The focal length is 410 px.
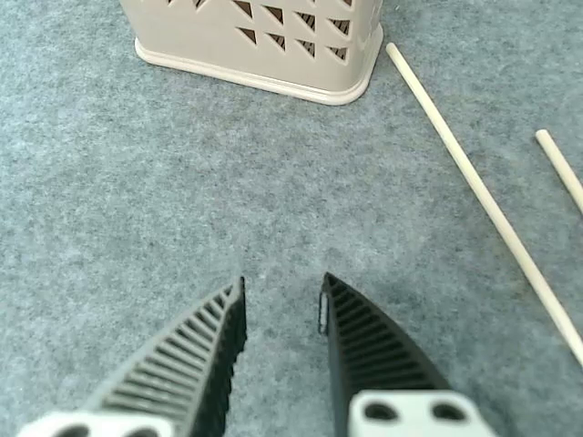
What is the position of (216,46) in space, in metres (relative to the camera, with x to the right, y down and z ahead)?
(-0.041, -0.096, 0.227)

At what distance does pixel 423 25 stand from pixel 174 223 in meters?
0.184

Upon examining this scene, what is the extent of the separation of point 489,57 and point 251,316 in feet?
0.633

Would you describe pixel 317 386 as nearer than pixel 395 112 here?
Yes

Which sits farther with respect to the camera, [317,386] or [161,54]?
[161,54]

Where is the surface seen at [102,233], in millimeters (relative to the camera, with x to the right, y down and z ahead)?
(-95, 7, 209)

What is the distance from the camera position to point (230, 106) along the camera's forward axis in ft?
0.769

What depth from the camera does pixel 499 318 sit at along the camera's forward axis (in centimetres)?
18.0

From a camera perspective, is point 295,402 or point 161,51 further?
point 161,51

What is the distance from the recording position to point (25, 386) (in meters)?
0.183

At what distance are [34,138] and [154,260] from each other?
0.351 ft

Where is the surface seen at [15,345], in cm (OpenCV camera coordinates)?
(-12.6, 5.8, 18.9)

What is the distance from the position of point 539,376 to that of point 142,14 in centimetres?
25.7

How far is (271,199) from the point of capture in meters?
0.210

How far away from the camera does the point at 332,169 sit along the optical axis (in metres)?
0.213

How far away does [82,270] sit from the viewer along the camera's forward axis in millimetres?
202

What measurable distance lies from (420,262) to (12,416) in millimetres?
194

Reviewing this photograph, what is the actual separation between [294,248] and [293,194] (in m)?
0.029

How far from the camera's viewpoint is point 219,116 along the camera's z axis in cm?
23.2

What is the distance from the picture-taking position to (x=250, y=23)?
204mm

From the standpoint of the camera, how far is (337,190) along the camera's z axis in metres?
0.209
